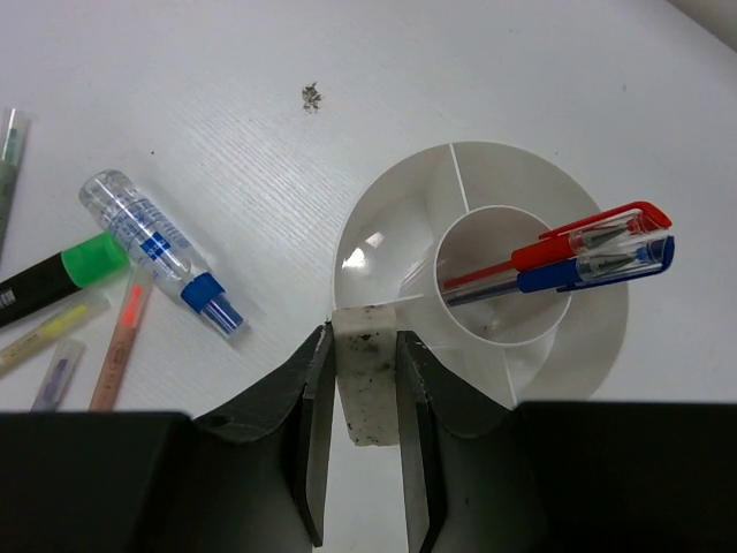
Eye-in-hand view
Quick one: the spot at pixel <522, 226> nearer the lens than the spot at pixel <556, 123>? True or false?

true

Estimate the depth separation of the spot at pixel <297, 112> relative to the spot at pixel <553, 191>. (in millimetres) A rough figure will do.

approximately 91 mm

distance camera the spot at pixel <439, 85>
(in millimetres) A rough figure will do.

approximately 338 mm

